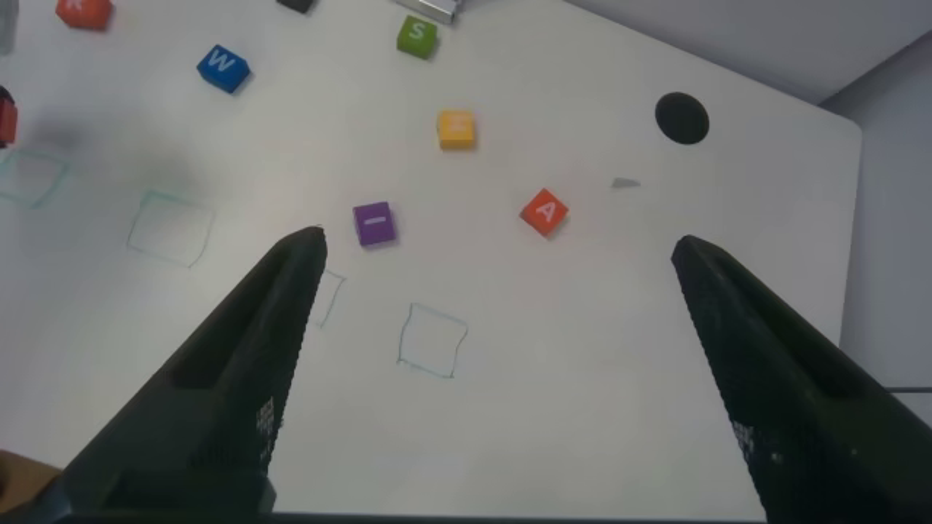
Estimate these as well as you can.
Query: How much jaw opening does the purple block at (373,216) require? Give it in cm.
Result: 2.8 centimeters
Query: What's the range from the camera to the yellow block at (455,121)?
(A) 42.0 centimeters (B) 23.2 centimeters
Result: A
